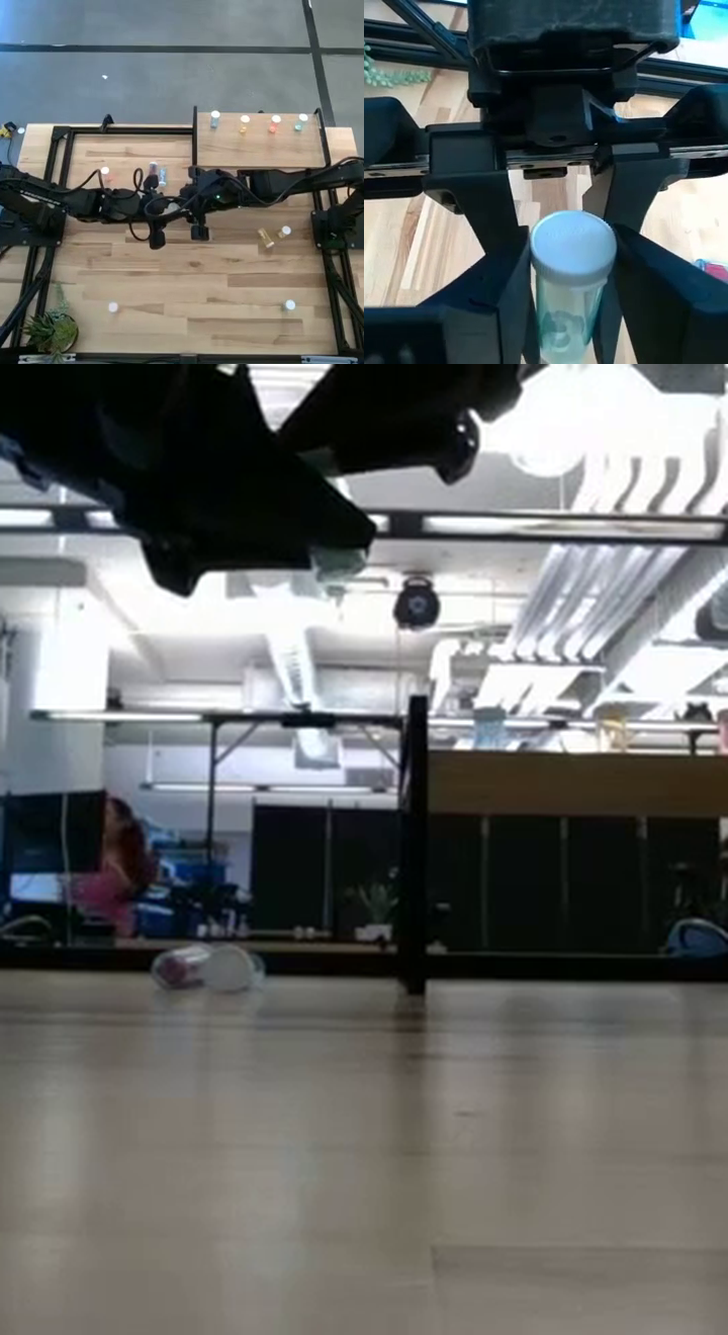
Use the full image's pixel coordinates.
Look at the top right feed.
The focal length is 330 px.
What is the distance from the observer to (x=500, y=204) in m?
0.12

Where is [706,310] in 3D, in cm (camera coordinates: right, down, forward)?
(2.7, 2.2, 5.5)

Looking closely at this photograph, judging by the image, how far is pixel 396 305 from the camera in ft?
1.00

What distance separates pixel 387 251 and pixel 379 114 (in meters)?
0.26

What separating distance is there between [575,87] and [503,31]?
0.05 meters

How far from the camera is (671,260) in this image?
0.08 metres

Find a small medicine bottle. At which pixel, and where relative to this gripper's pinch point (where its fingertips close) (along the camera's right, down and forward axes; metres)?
(569, 268), offset (-0.003, 0.005, -0.018)

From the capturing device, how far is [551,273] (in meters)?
0.09

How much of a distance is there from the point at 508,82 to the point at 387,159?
0.160 ft

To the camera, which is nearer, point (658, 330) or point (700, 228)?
point (658, 330)

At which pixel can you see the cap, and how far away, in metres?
[572, 246], 0.096 metres

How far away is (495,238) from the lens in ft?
0.43

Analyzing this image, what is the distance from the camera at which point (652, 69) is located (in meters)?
0.54

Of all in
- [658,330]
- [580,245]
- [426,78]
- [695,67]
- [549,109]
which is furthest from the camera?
[695,67]

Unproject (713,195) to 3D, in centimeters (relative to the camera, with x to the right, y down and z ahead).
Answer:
(21.9, 1.8, 42.9)

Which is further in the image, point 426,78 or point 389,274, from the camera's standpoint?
point 426,78

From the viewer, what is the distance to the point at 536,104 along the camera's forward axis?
0.12m

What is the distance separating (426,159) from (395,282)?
9.67 inches

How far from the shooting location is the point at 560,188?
1.323 feet
